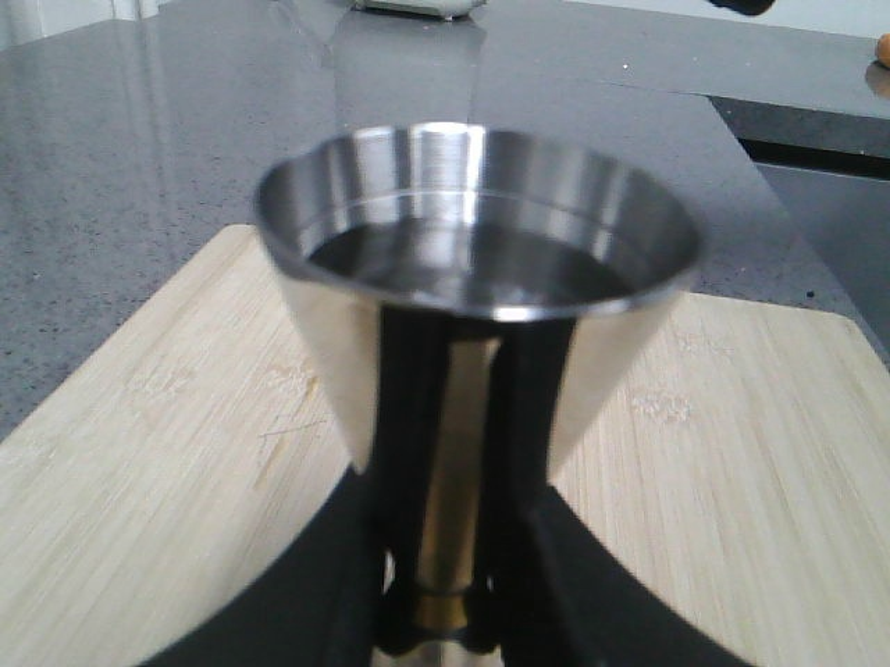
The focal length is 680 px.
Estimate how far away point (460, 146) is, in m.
0.092
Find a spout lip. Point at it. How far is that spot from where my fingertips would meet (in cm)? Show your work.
Where the fingertips would meet: pixel (443, 500), depth: about 11.6 cm
Spout lip: pixel (288, 250), depth: about 6.2 cm
Ahead = object depth - fingertip depth = 6.2 - 11.6 = -5.4 cm
Right of the fingertips: about -1.4 cm
Down from the fingertips: about -3.8 cm
Straight-line distance = sqrt(ahead^2 + right^2 + down^2) = sqrt((-5.4)^2 + (-1.4)^2 + (-3.8)^2) = 6.7 cm
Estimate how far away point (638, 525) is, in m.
0.186
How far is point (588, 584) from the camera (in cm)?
7.7
